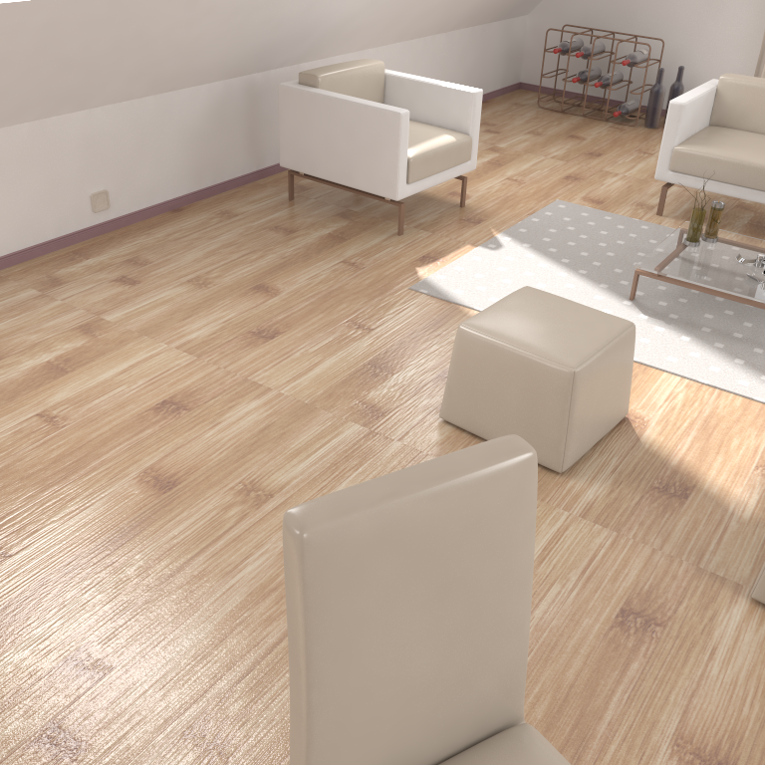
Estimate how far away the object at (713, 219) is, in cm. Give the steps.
Edges: (718, 201), (709, 242)
Actual span ≈ 20.2 cm
Span in the image = √((718 − 709)² + (242 − 201)²) = 42 px
Focal length ≈ 880 px
Depth = focal length × actual span ÷ span in the image = 880 × 20.2 ÷ 42 = 423.2 cm
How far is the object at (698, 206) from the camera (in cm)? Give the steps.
Edges: (704, 174), (691, 246)
Actual span ≈ 33.5 cm
Span in the image = √((704 − 691)² + (246 − 174)²) = 73 px
Depth = focal length × actual span ÷ span in the image = 880 × 33.5 ÷ 73 = 403.8 cm
